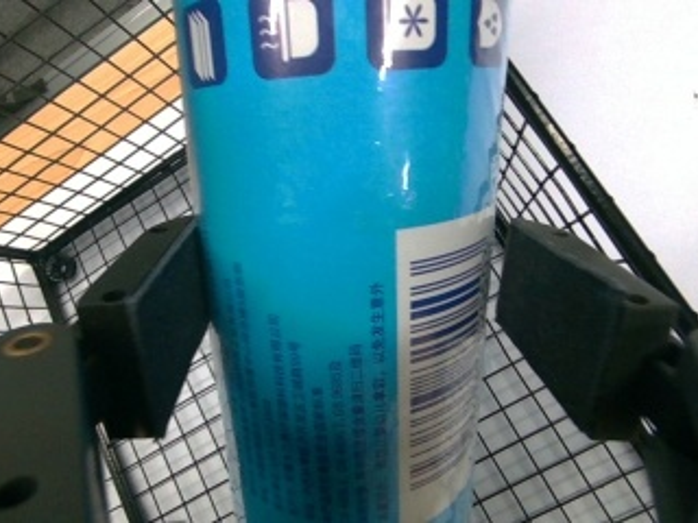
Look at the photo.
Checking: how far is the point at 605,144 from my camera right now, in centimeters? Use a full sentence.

From the viewpoint of this photo, the point at 605,144 is 19.1 cm away.

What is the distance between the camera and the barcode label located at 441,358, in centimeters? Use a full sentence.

The barcode label located at 441,358 has a depth from the camera of 7.8 cm.

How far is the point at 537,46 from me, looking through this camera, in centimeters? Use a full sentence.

Measured from the camera, the point at 537,46 is 19.9 cm away.

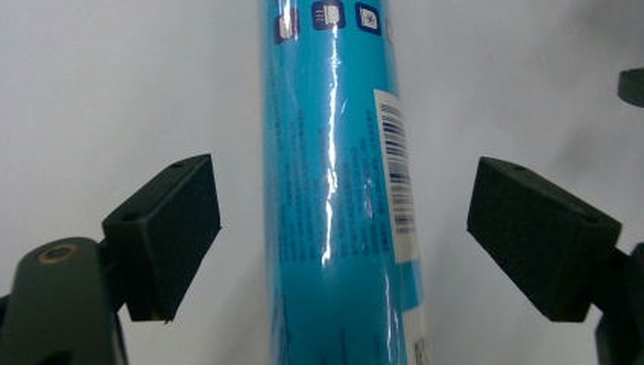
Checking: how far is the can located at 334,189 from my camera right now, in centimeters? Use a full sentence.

From the viewpoint of this photo, the can located at 334,189 is 10.8 cm away.

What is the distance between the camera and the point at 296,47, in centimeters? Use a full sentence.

The point at 296,47 has a depth from the camera of 11.9 cm.

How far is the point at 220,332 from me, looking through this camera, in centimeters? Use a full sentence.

Measured from the camera, the point at 220,332 is 15.4 cm away.

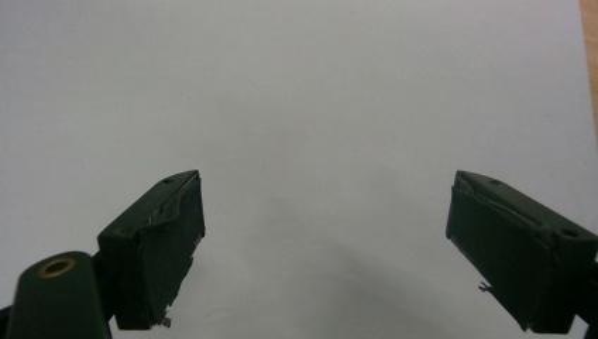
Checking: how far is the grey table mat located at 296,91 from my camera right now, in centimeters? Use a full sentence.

From the viewpoint of this photo, the grey table mat located at 296,91 is 17.3 cm away.

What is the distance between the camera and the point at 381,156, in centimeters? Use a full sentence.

The point at 381,156 has a depth from the camera of 15.8 cm.

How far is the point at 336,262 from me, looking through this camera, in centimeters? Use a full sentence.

Measured from the camera, the point at 336,262 is 12.7 cm away.

